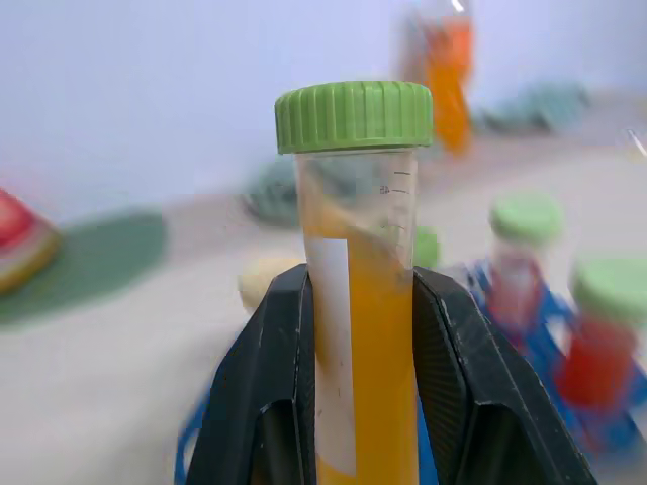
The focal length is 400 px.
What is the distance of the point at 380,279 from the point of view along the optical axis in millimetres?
82

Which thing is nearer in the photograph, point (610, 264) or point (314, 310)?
point (314, 310)

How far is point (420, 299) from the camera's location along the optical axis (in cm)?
8.4

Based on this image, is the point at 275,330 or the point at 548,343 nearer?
the point at 275,330

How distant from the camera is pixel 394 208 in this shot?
0.081 metres

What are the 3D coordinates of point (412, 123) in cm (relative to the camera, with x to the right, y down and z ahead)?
(1.7, -2.3, 7.7)

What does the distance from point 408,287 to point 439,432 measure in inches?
1.14

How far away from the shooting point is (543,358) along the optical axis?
0.726 feet

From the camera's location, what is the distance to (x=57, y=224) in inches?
21.71

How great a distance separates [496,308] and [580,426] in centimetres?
7.4

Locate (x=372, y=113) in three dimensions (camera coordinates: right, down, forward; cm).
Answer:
(0.9, -2.4, 7.3)

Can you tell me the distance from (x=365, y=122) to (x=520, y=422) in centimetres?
5.4

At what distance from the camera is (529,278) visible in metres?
0.227

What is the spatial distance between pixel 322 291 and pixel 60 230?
59.0 centimetres

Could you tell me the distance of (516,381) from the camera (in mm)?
60

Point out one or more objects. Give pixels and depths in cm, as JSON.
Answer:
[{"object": "yellow tube", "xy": [361, 304], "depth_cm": 8.3}]

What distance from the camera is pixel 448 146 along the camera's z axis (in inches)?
22.97

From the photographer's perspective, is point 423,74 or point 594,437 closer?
point 594,437
